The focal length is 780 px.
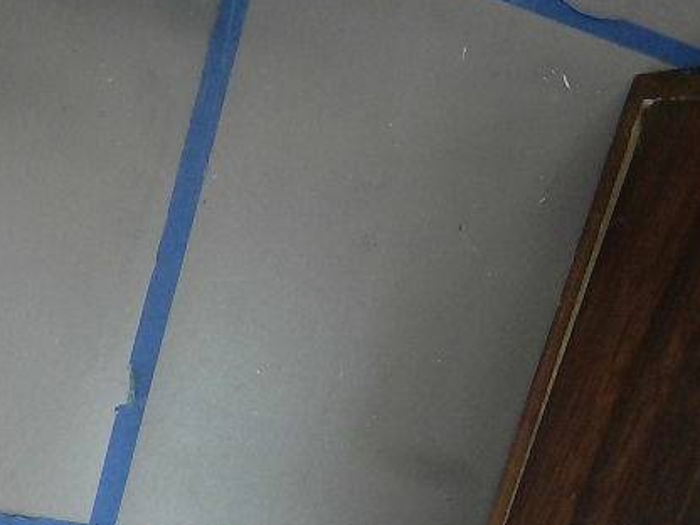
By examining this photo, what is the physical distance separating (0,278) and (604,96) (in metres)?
0.244

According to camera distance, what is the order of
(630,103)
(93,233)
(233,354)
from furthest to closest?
(630,103) > (233,354) > (93,233)

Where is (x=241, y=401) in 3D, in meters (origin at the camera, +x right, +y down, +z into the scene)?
(-0.042, 0.054, 0.301)

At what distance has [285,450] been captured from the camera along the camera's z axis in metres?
0.310

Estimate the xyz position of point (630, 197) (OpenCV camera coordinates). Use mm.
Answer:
(107, -25, 307)

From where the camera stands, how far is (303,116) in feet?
0.950

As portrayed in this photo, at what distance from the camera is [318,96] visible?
29.0 cm

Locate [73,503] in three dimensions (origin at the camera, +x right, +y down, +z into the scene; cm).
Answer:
(-10.6, 9.2, 28.9)

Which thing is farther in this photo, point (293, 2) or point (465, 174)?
point (465, 174)

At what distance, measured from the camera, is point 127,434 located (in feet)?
0.954

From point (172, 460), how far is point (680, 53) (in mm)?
262

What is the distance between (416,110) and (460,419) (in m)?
0.129

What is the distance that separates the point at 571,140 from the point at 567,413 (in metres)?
0.109

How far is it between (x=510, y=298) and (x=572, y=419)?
0.054 meters

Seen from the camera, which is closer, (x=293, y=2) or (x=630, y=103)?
(x=293, y=2)

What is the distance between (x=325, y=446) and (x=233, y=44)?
16.1 centimetres

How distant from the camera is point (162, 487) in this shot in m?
0.298

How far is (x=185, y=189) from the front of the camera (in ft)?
0.925

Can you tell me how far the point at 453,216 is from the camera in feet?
1.027

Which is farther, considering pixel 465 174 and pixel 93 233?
pixel 465 174

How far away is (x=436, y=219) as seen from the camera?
31.1 centimetres

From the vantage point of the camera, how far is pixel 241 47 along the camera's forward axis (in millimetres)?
279

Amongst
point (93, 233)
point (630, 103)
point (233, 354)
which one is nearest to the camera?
point (93, 233)
